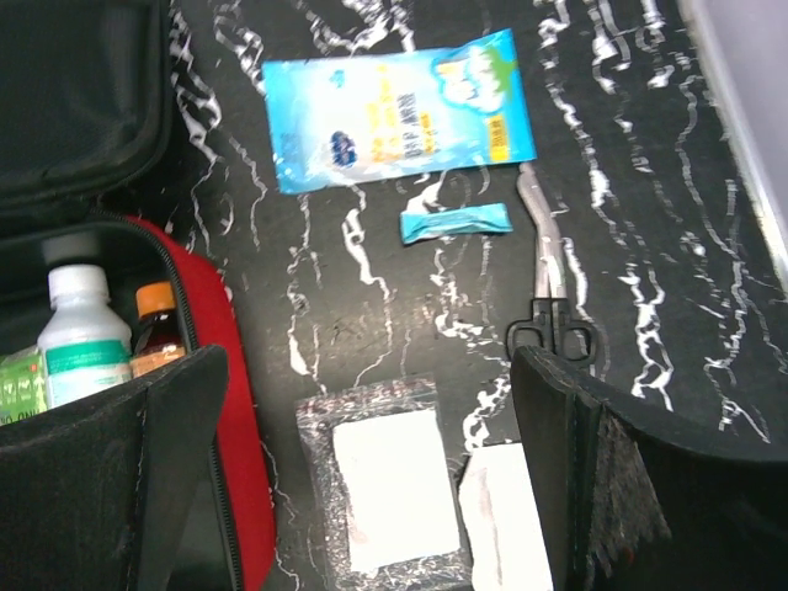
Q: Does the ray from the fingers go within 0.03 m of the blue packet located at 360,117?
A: no
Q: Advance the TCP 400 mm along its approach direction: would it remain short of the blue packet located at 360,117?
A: no
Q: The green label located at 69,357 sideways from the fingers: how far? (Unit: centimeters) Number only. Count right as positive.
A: -16.4
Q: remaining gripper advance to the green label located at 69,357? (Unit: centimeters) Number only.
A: 6.0
